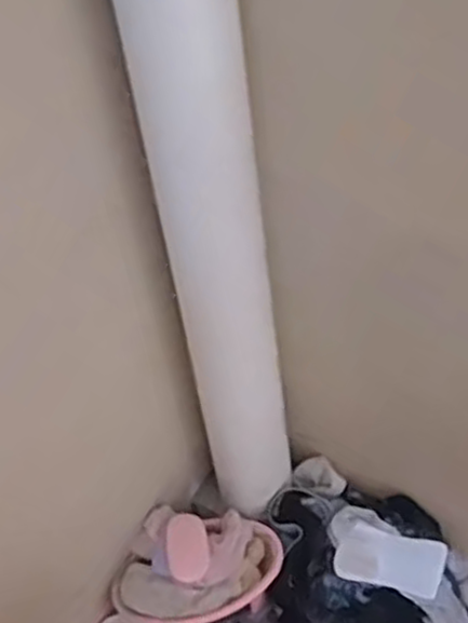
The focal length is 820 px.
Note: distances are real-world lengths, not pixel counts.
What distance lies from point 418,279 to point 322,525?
0.28 meters

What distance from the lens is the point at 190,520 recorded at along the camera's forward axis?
752 millimetres

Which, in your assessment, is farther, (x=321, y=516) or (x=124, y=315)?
(x=321, y=516)

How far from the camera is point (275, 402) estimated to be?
0.73 m

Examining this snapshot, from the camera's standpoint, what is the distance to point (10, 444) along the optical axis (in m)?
0.59

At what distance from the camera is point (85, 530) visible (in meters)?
0.70

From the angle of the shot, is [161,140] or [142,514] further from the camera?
[142,514]

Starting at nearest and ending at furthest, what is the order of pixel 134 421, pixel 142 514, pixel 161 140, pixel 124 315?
pixel 161 140, pixel 124 315, pixel 134 421, pixel 142 514

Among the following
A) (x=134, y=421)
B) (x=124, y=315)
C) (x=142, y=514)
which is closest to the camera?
(x=124, y=315)

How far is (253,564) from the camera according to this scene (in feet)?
2.48

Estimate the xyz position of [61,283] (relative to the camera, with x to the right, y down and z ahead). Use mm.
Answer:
(-117, -18, 577)

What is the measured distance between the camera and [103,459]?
26.65 inches

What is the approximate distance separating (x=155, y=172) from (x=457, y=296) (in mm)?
234

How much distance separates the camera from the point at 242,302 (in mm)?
656

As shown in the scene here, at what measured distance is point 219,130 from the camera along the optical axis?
0.57 metres

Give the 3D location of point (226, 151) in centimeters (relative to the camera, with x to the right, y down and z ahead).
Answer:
(-0.4, -11.0, 58.4)

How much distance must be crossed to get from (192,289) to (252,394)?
12.9 centimetres

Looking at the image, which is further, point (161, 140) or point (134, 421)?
point (134, 421)

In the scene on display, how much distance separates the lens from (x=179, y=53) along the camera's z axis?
21.15 inches

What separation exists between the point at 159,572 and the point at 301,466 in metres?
0.18

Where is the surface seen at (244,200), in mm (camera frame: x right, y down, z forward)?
(9, -80, 606)

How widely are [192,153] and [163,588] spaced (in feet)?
1.27

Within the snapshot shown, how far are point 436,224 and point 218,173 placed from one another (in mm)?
158
